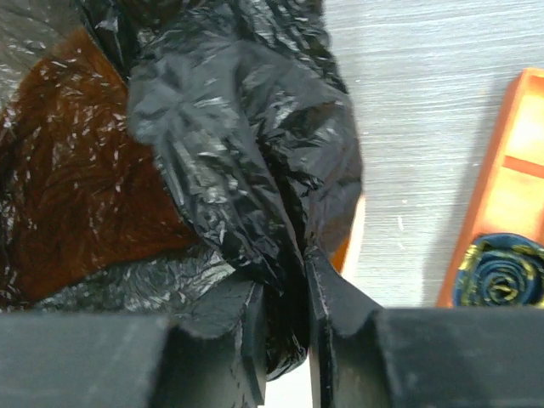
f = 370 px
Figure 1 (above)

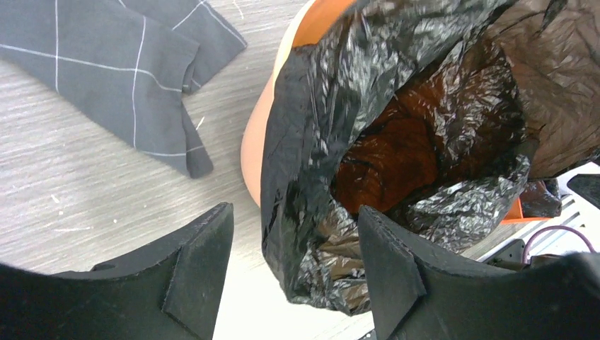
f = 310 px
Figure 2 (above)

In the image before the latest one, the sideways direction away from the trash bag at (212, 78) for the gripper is right.
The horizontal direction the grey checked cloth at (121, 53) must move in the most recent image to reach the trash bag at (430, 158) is right.
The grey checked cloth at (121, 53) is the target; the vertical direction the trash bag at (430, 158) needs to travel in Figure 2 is up.
